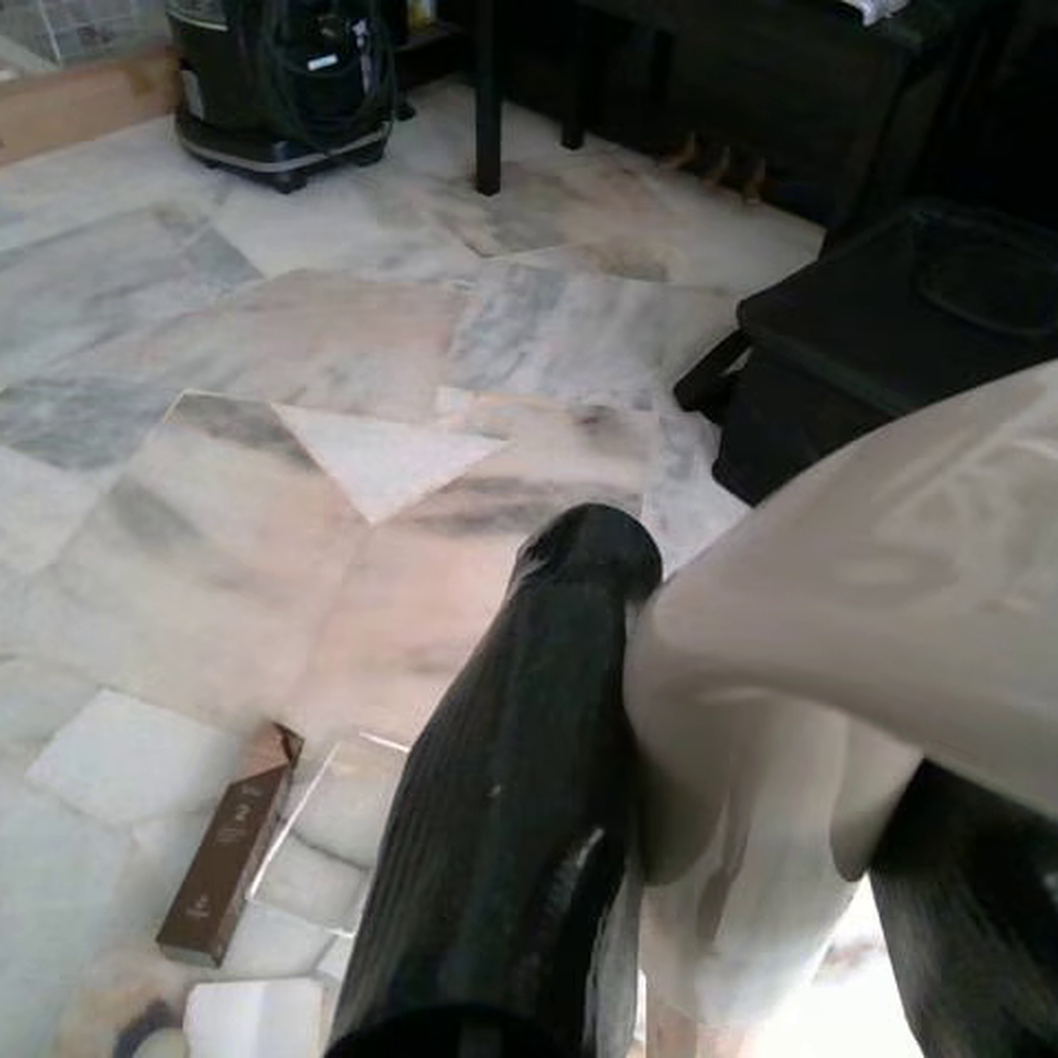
In the camera view, which way is the brown box at x=223, y=862 from the pale handle: left or right?
left

Compared with the brown box at x=223, y=862, is the pale handle closer to the camera or farther from it?
closer

Is the brown box at x=223, y=862 thinner than 4.1 in across? Return a boolean.
true

